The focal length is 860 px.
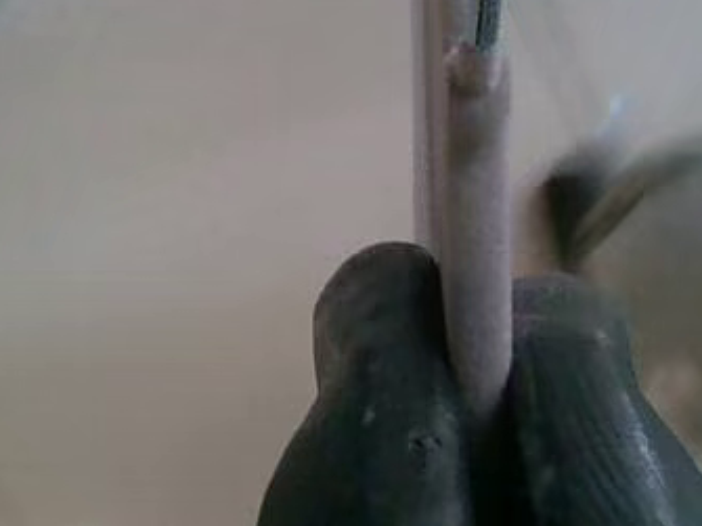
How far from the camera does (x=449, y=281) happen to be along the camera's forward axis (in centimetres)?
7.5

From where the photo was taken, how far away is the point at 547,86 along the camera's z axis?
1.919 feet

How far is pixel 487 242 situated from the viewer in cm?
7.6

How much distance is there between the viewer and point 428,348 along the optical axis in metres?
0.072

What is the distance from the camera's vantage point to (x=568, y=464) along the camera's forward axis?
0.207 ft

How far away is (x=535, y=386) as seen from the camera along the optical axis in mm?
68

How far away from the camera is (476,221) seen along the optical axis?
0.078m

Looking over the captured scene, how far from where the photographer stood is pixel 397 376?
0.069 metres

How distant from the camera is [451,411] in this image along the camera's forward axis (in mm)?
68
